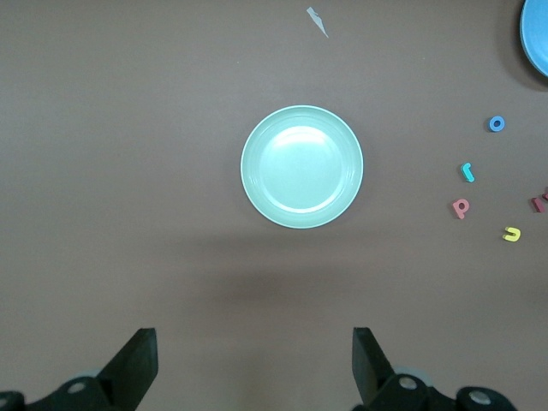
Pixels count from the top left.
What's the distance between the surface at (408, 140) and the surface at (169, 229) in mm? Return JSON.
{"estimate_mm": 435}
i need the depth for the surface at (169, 229)
In mm, please. Return JSON.
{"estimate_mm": 577}
camera to the surface at (408, 140) distance pls
In mm, please. Return JSON.
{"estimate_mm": 555}
what depth is the surface at (379, 112) at
In mm, please. Return JSON.
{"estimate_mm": 548}
Please determine how far apart the surface at (253, 372) and the surface at (362, 188) are. In mm, please. Return JSON.
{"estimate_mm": 393}
What depth would a depth sensor at the camera report for the surface at (169, 274) in mm? Return JSON.
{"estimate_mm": 589}
I want to know how far the surface at (169, 274) is from the surface at (308, 398). In mm, please. Return JSON.
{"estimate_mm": 351}
